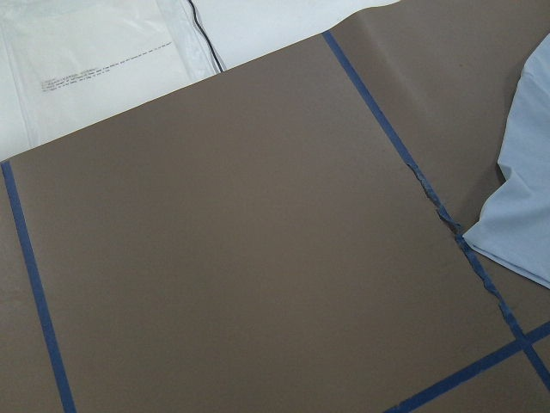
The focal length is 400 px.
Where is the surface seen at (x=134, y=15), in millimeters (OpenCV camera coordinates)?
(-226, -311, 640)

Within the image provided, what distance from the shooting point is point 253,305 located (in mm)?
387

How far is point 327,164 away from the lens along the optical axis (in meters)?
0.43

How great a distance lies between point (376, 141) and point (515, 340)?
0.24 meters

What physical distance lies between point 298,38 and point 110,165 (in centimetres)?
35.8

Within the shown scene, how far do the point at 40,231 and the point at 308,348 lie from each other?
0.979 ft

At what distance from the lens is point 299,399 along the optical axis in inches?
14.15

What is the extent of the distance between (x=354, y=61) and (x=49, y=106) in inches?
17.38

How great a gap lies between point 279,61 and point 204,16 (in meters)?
0.24

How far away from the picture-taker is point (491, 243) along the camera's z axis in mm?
399

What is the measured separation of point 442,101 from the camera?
456 millimetres

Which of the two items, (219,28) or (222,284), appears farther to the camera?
(219,28)

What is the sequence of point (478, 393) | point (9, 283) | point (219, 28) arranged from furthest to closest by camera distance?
point (219, 28), point (9, 283), point (478, 393)

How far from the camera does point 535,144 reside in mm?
436

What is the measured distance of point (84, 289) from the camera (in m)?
0.40

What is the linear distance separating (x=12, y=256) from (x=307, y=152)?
1.066ft

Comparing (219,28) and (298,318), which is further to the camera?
(219,28)

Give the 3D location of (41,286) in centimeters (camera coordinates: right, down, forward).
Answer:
(-23.3, 7.7, 39.8)

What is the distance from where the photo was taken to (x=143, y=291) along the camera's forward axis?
15.51 inches

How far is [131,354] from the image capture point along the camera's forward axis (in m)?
0.38

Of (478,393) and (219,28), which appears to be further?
(219,28)

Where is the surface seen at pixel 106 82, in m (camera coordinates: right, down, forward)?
(-0.252, -0.190, 0.599)

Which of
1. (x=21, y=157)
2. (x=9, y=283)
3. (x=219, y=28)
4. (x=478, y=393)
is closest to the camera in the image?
(x=478, y=393)
